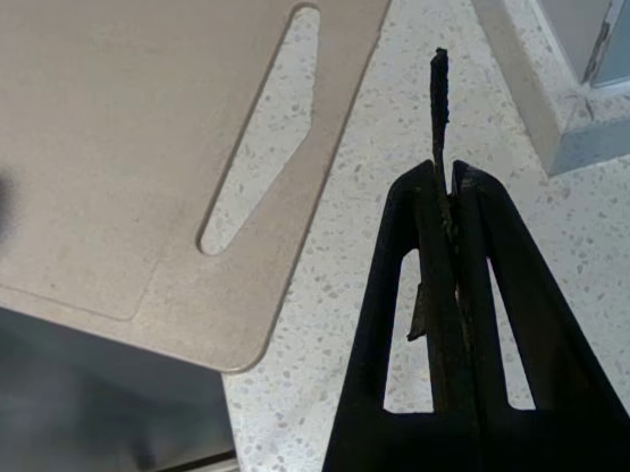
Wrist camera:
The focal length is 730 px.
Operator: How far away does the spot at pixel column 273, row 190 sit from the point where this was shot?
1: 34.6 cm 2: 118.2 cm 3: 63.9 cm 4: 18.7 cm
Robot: 1
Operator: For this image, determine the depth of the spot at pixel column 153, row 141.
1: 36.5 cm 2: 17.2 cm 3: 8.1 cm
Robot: 1
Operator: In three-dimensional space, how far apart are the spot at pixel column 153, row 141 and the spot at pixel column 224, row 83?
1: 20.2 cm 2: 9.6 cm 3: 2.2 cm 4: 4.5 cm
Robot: 4
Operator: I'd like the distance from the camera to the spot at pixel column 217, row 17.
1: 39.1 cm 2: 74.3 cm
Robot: 1
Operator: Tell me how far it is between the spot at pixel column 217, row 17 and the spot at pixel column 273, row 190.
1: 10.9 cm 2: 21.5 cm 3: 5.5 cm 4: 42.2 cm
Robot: 1
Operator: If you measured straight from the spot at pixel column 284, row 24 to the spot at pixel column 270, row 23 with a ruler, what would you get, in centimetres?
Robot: 0.7 cm
